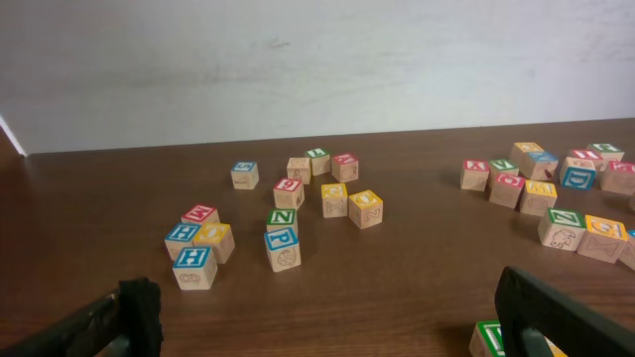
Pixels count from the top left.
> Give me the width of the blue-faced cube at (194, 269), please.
Around 41 millimeters across.
